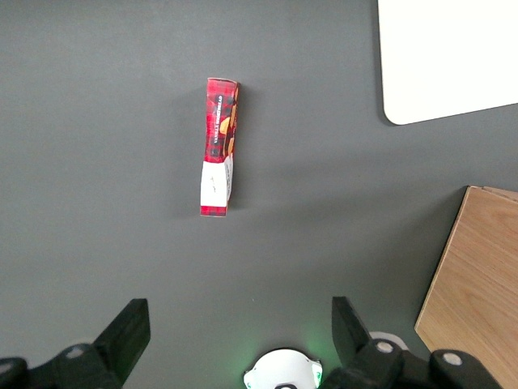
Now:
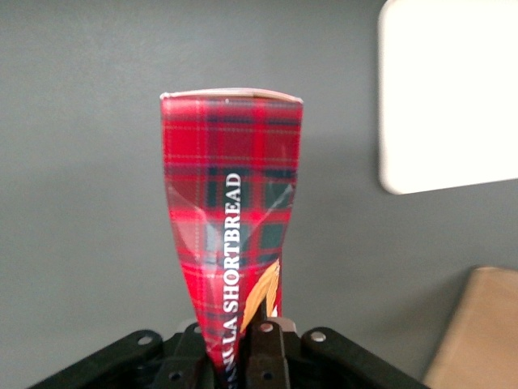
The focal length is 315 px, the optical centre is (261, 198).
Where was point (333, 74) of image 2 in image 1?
[342, 27]
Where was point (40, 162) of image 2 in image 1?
[123, 111]
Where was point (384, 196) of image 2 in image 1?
[390, 127]
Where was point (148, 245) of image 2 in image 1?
hidden
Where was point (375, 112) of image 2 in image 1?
[377, 56]
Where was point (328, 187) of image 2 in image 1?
[342, 121]
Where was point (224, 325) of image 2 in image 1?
moved
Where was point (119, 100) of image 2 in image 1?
[179, 59]
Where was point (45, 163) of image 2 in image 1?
[126, 112]
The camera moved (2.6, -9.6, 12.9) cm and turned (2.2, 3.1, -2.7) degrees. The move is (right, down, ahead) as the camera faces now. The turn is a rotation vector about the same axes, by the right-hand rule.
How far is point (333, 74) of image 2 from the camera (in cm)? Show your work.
In image 1: (342, 27)
Lens distortion: small
With the camera's turn undone = (342, 27) rotated by (-2.2, -3.1, 2.7) degrees = (330, 48)
Shift in y = 48 - 74 = -26 px
Pixels from centre = 48 - 198 = -150 px
Depth = (focal length * move down - pixels from centre * move ahead) / shift = (315 * (-9.6) - (-150) * 12.9) / (-26) = (-3024 - (-1935)) / (-26) = -1089 / (-26) = 41.9 cm
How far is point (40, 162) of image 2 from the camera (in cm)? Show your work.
In image 1: (123, 111)
Lens distortion: small
With the camera's turn undone = (123, 111) rotated by (-2.2, -3.1, 2.7) degrees = (108, 115)
Shift in x = 108 - 40 = 68 px
Pixels from centre = 108 - 261 = -153 px
Depth = (focal length * move right - pixels from centre * move ahead) / shift = (315 * 2.6 - (-153) * 12.9) / 68 = (819 - (-1973.7)) / 68 = 2792.7 / 68 = 41.1 cm
